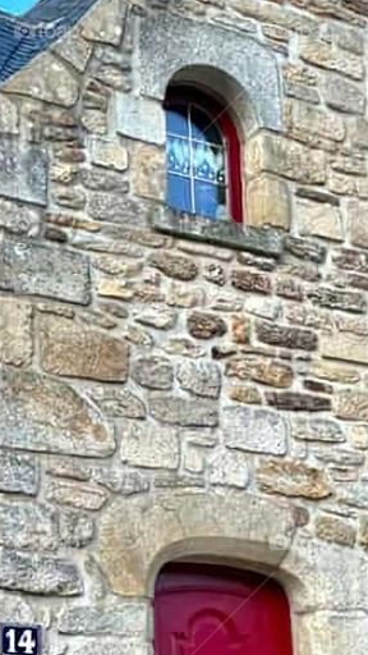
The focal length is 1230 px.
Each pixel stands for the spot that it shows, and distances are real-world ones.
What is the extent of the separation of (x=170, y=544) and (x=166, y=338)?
900mm

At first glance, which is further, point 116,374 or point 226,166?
point 226,166

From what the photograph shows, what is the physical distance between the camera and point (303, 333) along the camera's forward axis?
18.8 ft

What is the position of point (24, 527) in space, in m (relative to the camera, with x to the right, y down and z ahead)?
(-0.61, 0.76, 4.62)

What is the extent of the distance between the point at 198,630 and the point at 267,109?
8.23 feet

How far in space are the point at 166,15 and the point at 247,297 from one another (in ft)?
4.51

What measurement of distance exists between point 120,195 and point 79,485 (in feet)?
4.39

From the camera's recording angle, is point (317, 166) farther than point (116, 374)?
Yes

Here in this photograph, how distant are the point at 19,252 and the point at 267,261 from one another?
49.8 inches

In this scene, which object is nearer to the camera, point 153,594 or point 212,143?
point 153,594

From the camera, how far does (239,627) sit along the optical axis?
528 cm

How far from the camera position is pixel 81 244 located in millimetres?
5238

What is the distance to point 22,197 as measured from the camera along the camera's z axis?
16.8 ft

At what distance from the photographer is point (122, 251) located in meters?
5.33

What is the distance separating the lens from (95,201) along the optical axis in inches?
210

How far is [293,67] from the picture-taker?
628 cm

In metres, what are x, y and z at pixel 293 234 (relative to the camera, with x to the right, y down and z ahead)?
(0.51, -0.43, 5.89)

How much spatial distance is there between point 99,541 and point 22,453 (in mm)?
464

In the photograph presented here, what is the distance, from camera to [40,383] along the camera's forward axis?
488 cm

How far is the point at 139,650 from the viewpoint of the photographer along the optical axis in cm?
470

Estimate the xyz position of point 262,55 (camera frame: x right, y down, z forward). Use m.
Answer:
(0.37, -1.30, 6.17)
